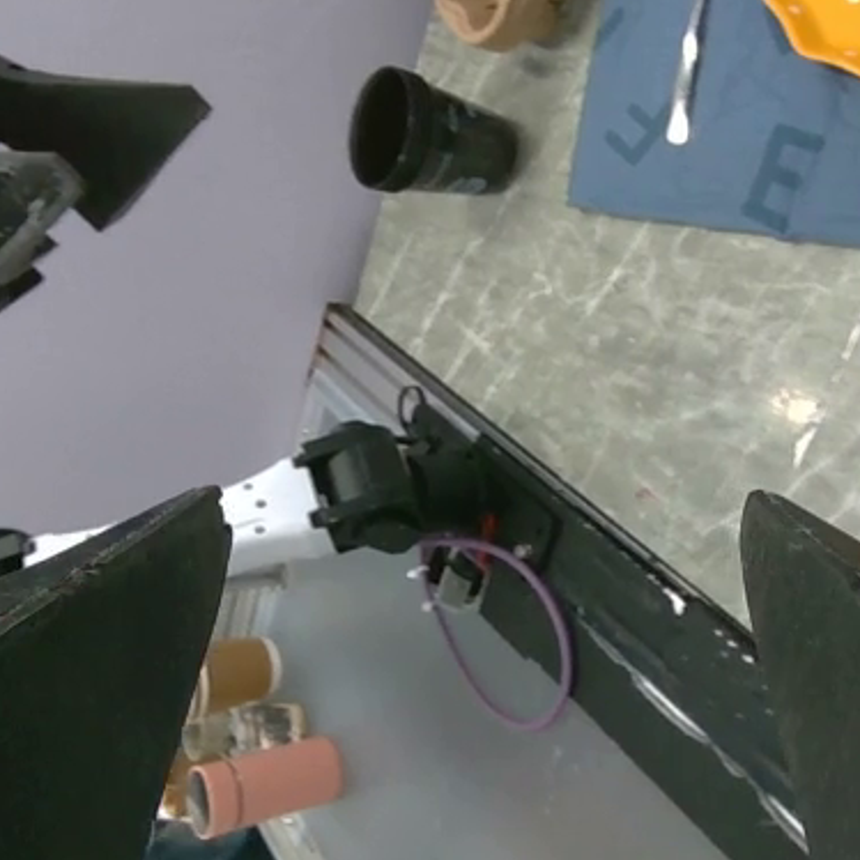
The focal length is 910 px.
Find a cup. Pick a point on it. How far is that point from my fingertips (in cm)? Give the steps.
Where the fingertips would meet: pixel (479, 512), depth ≈ 14.9 cm
Cup: pixel (419, 139), depth ≈ 63.8 cm
Forward = object depth - fingertip depth = 63.8 - 14.9 = 48.9 cm
Right of the fingertips ≈ -6.0 cm
Down from the fingertips ≈ -20.3 cm
Straight-line distance = √(forward² + right² + down²) = √(48.9² + (-6.0)² + (-20.3)²) = 53.3 cm
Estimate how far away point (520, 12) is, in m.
0.63
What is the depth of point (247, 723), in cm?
103.8
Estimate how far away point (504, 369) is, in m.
0.72
